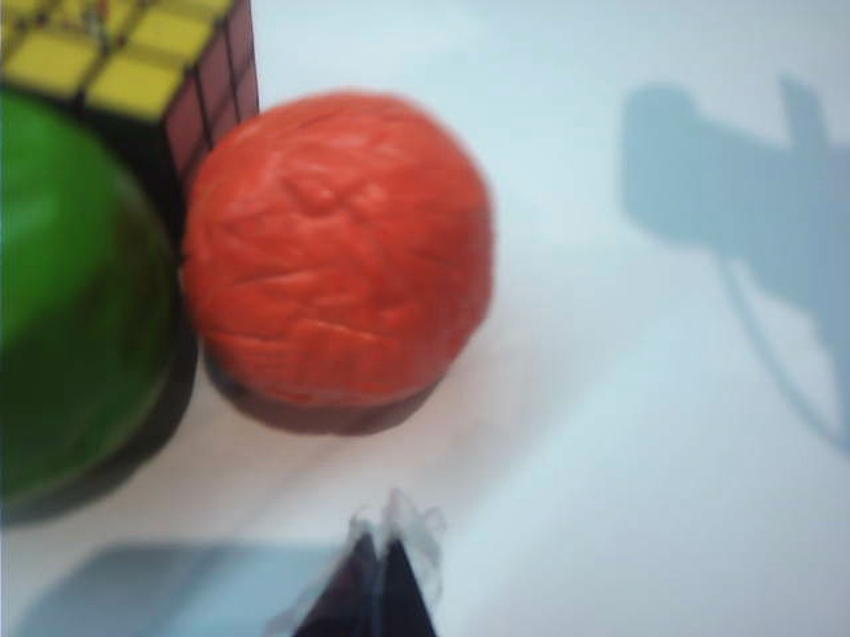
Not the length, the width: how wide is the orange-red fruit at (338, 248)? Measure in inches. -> 2.5
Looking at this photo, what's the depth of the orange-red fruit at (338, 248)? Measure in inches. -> 4.4
